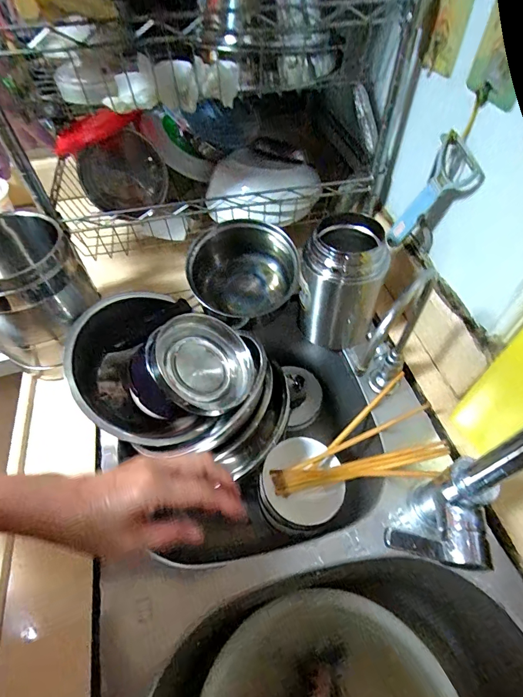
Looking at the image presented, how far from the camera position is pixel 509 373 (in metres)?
0.369

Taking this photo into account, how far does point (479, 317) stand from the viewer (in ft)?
1.450

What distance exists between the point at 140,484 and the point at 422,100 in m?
0.540

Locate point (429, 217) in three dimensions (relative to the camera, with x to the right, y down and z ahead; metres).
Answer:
(0.220, -0.171, 0.479)

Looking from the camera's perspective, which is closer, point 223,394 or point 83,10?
point 83,10

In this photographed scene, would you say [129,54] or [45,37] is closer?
[45,37]

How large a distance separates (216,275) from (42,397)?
1.054 feet

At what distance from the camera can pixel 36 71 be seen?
497mm

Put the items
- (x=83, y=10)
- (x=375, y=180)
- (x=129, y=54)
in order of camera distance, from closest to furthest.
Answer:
(x=83, y=10), (x=129, y=54), (x=375, y=180)

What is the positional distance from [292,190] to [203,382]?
0.302 m

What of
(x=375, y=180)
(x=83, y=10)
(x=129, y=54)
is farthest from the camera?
(x=375, y=180)

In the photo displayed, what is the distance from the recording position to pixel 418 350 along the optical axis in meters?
0.534

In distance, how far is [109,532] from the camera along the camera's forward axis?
260 mm

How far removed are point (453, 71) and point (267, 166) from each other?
0.896 ft

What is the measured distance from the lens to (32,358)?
475 millimetres

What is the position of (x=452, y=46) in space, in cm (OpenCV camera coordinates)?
(20.4, -32.1, 39.1)

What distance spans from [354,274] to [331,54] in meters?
0.281

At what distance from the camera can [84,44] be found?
381mm

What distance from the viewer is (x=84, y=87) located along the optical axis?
438 mm

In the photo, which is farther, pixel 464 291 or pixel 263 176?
pixel 263 176

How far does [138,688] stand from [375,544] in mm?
267

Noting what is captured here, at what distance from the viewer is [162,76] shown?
0.440 m

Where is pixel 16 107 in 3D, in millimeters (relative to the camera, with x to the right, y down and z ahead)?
(-282, -277, 423)
